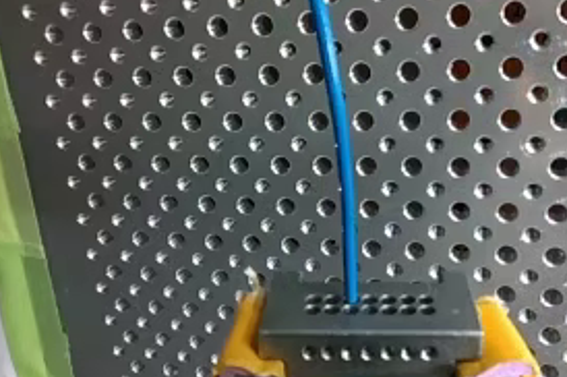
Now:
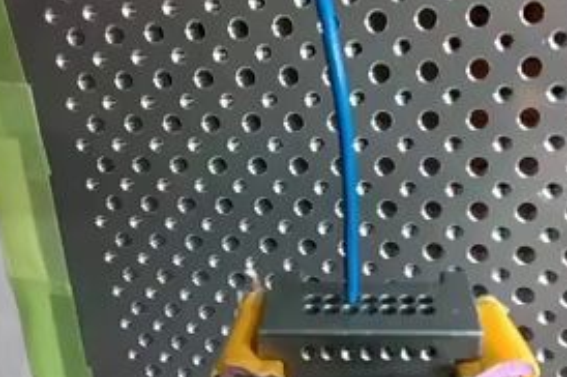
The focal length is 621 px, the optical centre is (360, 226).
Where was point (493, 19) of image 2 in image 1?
[474, 19]
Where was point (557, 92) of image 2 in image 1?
[538, 93]
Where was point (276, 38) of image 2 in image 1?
[255, 36]
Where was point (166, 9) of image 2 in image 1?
[145, 6]
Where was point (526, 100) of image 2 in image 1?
[507, 101]
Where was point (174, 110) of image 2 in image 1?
[154, 108]
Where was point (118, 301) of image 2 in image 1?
[102, 297]
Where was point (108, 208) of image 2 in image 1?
[90, 205]
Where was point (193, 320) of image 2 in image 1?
[177, 317]
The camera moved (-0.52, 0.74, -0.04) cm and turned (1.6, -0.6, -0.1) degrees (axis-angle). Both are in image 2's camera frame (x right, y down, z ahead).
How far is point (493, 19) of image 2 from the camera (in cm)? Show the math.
Same point in image 1: (474, 19)
Lens distortion: small
Without the rotation = (474, 19) rotated by (-1.6, 0.6, 0.1) degrees = (480, 38)
Shift in y = 38 - 19 = 19 px
Pixels from centre = 38 - 226 = -188 px
Depth = (focal length · move down - pixels from centre · move ahead) / shift = (621 · 0.74 - (-188) · (-0.04)) / 19 = (459.54 - 7.52) / 19 = 452.02 / 19 = 23.8 cm
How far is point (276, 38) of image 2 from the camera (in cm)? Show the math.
Same point in image 1: (255, 36)
Lens distortion: small
Without the rotation = (255, 36) rotated by (-1.6, 0.6, 0.1) degrees = (263, 55)
Shift in y = 55 - 38 = 17 px
Pixels from centre = 55 - 226 = -171 px
Depth = (focal length · move down - pixels from centre · move ahead) / shift = (621 · 0.74 - (-171) · (-0.04)) / 17 = (459.54 - 6.84) / 17 = 452.7 / 17 = 26.6 cm
